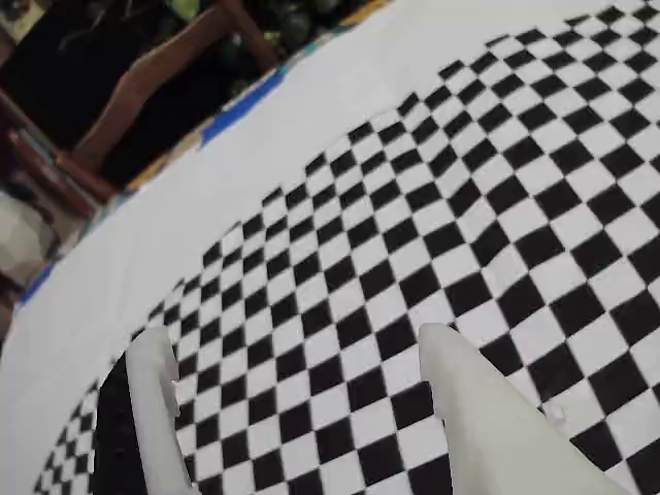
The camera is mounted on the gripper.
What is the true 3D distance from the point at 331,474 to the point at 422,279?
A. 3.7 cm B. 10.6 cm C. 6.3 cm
B.
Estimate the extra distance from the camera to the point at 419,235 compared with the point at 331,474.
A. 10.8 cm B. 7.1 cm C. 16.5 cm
B.
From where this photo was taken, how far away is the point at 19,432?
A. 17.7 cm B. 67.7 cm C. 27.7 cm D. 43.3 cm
D.
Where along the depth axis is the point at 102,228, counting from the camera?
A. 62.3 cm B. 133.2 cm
A.
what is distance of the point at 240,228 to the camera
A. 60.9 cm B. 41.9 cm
B.
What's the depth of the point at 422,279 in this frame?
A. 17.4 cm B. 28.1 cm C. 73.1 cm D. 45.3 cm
B.
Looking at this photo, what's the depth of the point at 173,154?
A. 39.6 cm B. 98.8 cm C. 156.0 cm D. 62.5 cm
D.
